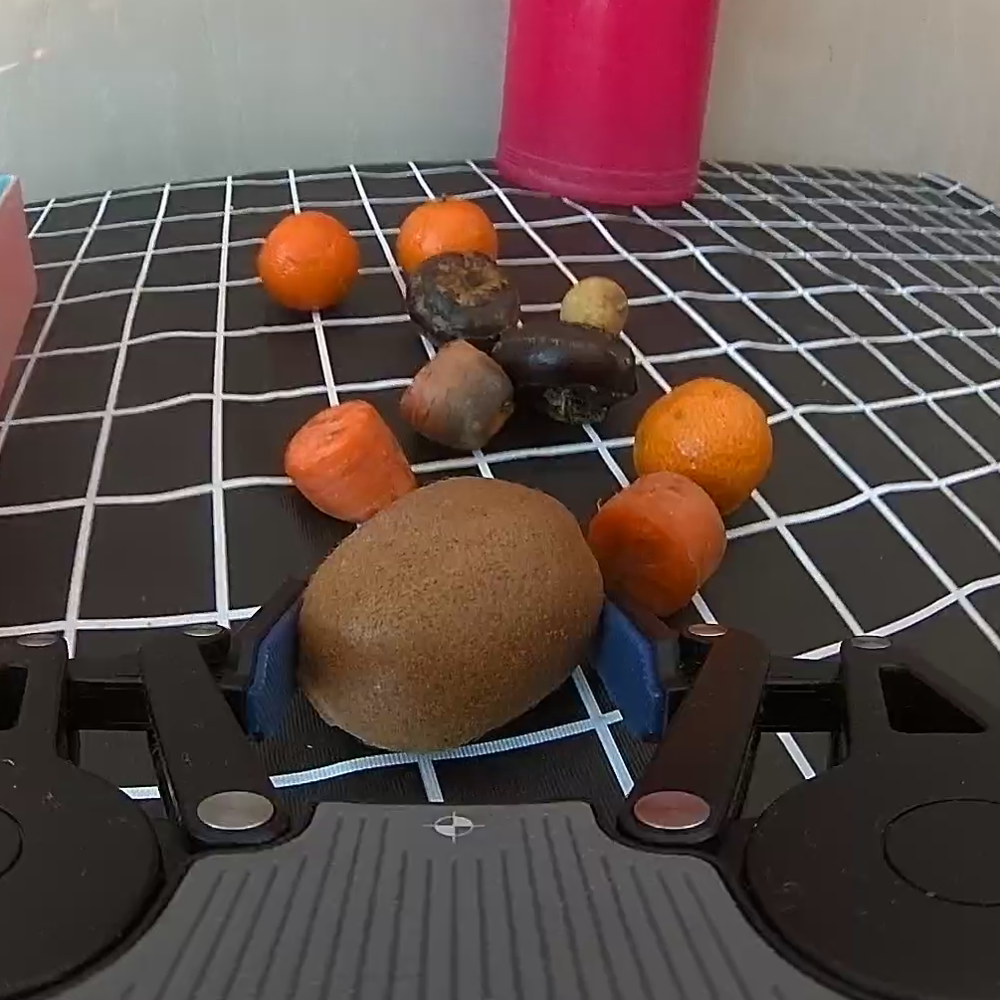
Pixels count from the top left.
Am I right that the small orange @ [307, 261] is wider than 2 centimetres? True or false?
True.
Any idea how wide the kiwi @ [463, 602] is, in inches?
It measures about 2.3 inches.
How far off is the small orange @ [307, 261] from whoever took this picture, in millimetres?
274 millimetres or so.
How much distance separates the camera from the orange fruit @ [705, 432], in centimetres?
It's 18.5 centimetres away.
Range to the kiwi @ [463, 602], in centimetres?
Depth: 12.0 centimetres.
